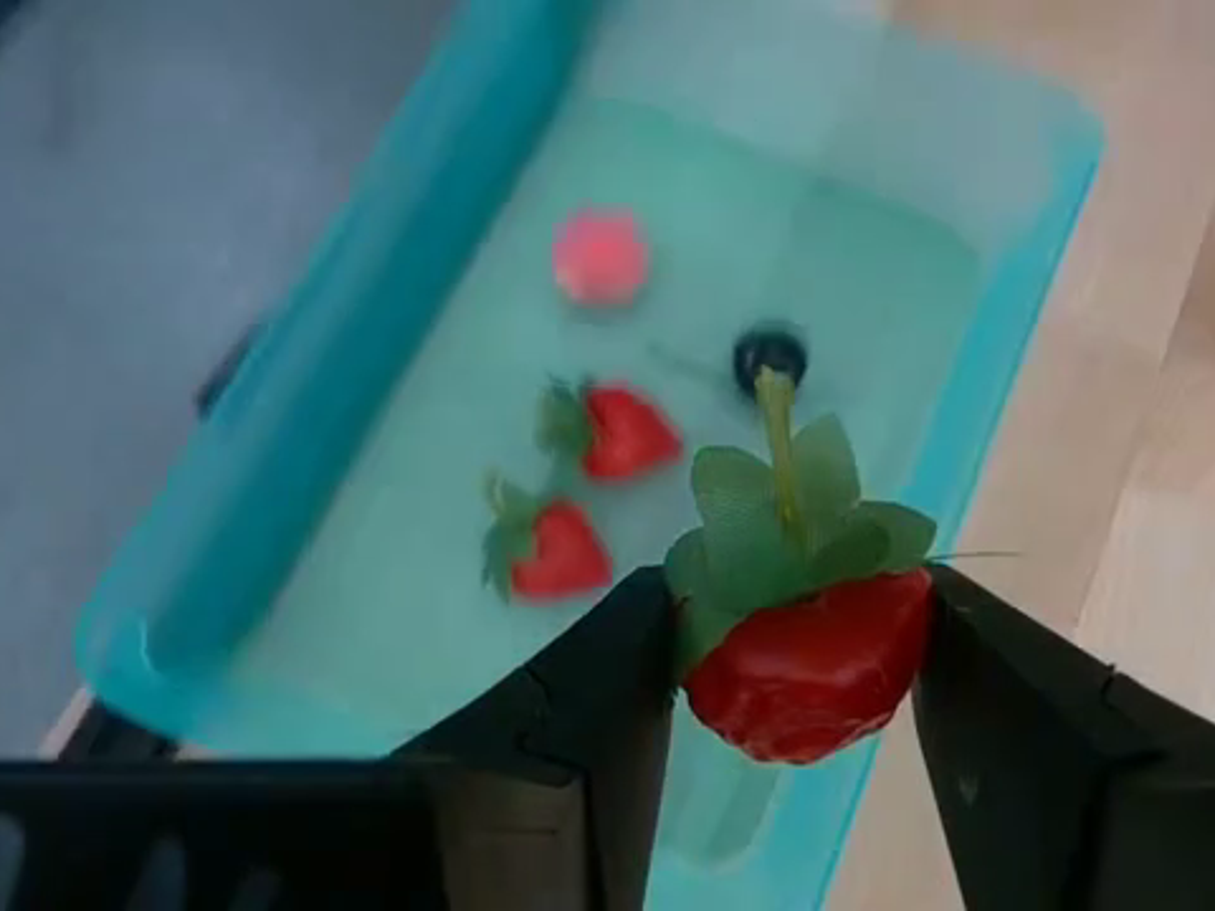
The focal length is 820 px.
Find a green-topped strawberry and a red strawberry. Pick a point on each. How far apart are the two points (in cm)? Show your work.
Green-topped strawberry: at (801, 585), depth ≈ 8.7 cm
Red strawberry: at (801, 684), depth ≈ 8.5 cm
Gap across the image ≈ 1.0 cm
Depth gap = 8.7 - 8.5 = 0.2 cm
Straight-line distance = sqrt(gap across the image^2 + depth gap^2) = sqrt(1.0^2 + 0.2^2) = 1.0 cm
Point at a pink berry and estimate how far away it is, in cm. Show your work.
Location: (598, 256)
Edge pixels: (601, 211), (601, 304)
Size in pixels = 304 - 211 = 93 px
Actual size ≈ 3.0 cm
Distance = focal length * actual size / size in pixels = 820 * 3.0 / 93 = 26.5 cm
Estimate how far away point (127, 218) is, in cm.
91.3
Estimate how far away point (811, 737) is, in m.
0.089
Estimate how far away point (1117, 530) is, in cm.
27.0
